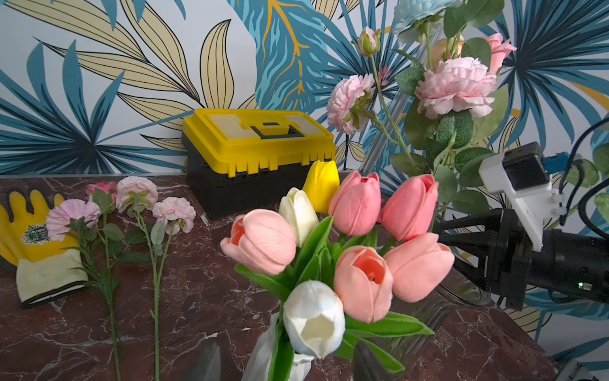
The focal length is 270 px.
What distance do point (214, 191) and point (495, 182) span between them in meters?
0.447

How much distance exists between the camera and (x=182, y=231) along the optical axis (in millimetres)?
521

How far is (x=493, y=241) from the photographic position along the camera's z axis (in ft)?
0.961

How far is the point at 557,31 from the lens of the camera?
0.658 metres

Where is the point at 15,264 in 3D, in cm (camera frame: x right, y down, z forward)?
(-41.8, 10.0, 34.6)

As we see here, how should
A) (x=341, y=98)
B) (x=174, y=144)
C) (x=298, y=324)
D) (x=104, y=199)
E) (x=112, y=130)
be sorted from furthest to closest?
(x=174, y=144) > (x=112, y=130) > (x=104, y=199) > (x=341, y=98) > (x=298, y=324)

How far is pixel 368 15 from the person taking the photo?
0.741 m

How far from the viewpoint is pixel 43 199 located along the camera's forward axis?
0.433 metres

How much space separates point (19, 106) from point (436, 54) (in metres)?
0.683

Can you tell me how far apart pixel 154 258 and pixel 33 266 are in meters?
0.158

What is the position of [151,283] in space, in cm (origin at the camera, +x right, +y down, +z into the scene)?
(-25.5, 14.5, 41.8)

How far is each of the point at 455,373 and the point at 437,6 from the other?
1.822 ft

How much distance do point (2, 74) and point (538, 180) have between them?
2.500 ft

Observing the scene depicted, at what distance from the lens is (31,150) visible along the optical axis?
0.492 meters

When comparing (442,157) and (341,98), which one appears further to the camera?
(341,98)

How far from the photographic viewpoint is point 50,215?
1.260 ft

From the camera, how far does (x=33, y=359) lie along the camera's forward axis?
29.1cm

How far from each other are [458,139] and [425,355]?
1.311ft

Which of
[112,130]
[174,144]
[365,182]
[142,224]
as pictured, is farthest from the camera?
[174,144]

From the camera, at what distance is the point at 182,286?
1.424ft

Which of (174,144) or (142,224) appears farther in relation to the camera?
(174,144)

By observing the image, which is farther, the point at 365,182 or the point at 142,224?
the point at 142,224

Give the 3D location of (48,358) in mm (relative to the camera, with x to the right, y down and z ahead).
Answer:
(-319, 196, 297)
